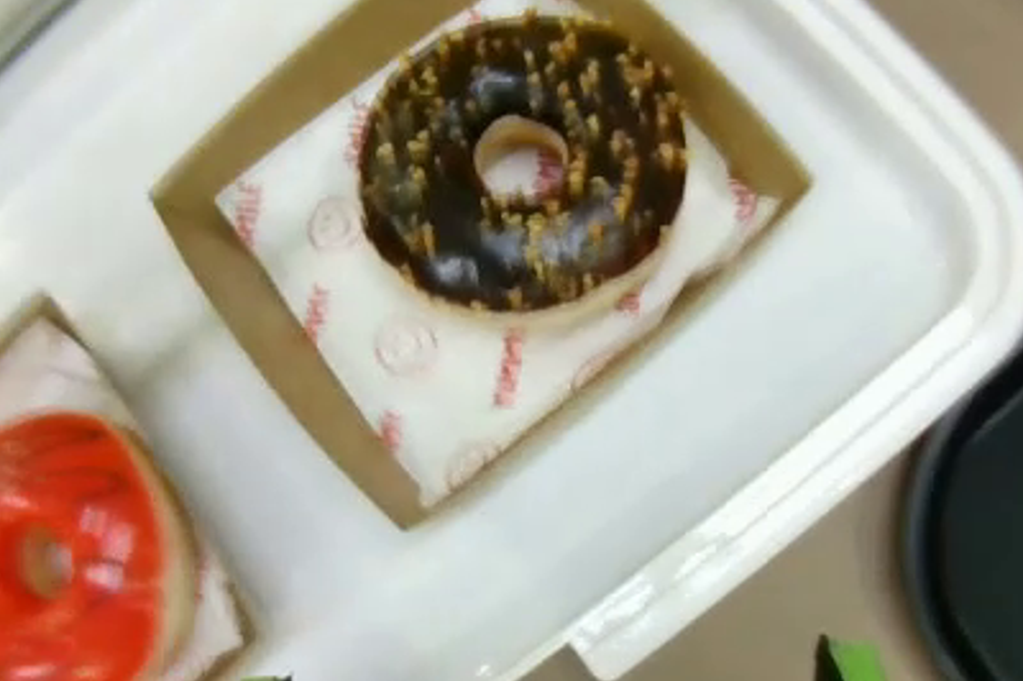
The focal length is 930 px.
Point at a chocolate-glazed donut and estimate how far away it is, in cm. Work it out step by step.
Location: (563, 83)
Edge pixels: (359, 162), (686, 162)
Size in pixels = 686 - 359 = 327 px
True size ≈ 9.0 cm
Depth = focal length * true size / size in pixels = 930 * 9.0 / 327 = 25.6 cm
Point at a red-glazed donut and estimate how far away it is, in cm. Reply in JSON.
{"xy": [67, 544], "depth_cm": 25.1}
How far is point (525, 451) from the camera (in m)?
0.263
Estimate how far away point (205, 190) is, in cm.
27.5
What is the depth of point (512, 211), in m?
0.238
